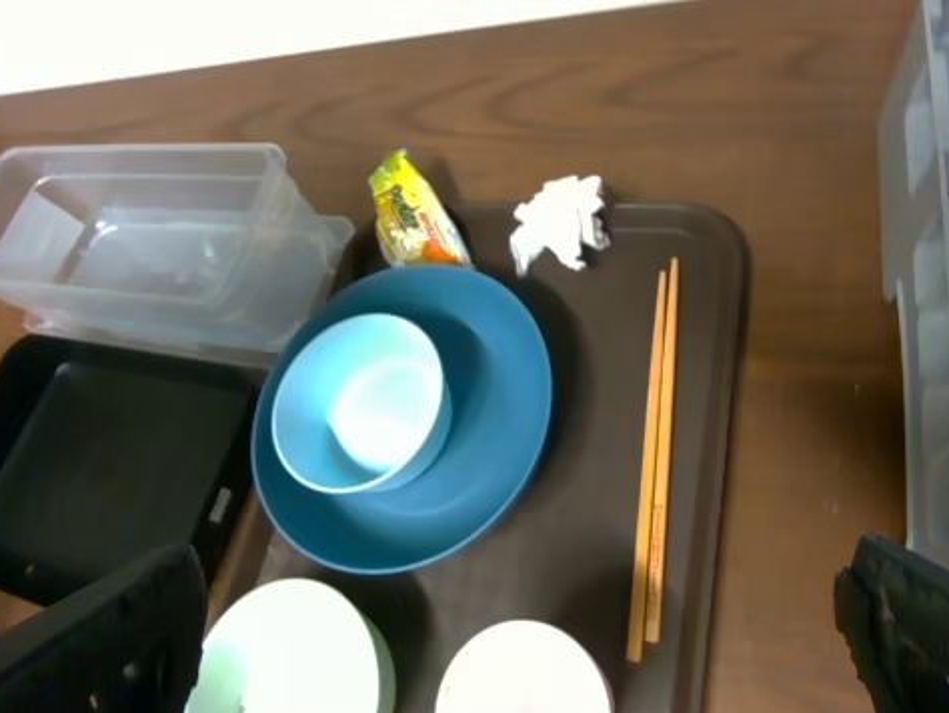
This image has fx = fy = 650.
Prompt: Given the gripper's current pointing direction, how far ahead of the fingertips is the black tray at pixel column 543, row 571 (centimeters)?
Response: 22.1 cm along the approach axis.

Prompt: Forward distance along the tool axis, fingertips to the small white tissue (centimeters)?
Response: I'd say 37.3 cm.

Prompt: Depth reading at the chopstick at pixel column 659, row 321 (centimeters)?
Response: Somewhere near 42.4 cm.

Prompt: how far left-right is the chopstick at pixel column 659, row 321 relative to the hand
Report lengths in centimeters.
Response: Just about 9.3 cm to the right.

Prompt: What left-right shift would put the TCP in line with the black tray at pixel column 543, row 571 (centimeters)?
Response: That's 1.6 cm to the right.

